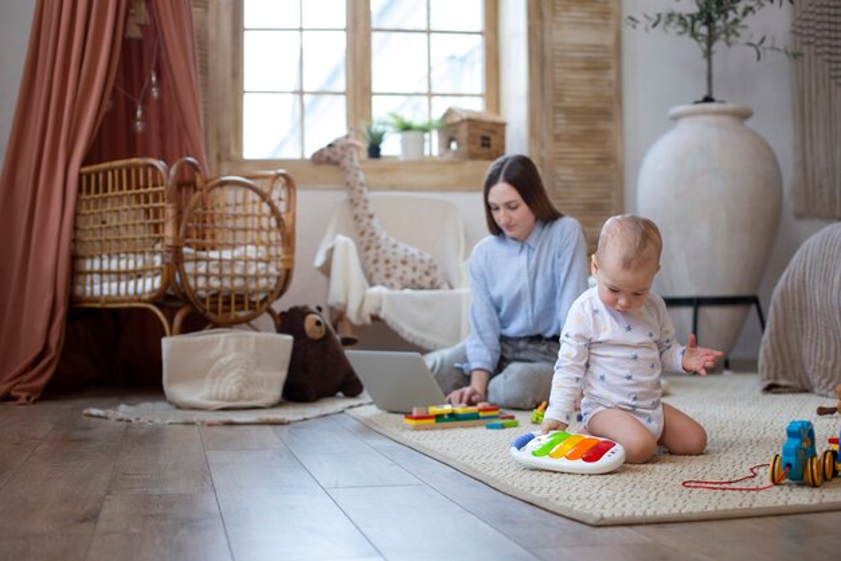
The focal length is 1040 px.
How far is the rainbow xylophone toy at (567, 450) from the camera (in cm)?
182.7
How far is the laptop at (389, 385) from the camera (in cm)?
270.3
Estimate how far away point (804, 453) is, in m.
1.646
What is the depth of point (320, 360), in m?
3.377
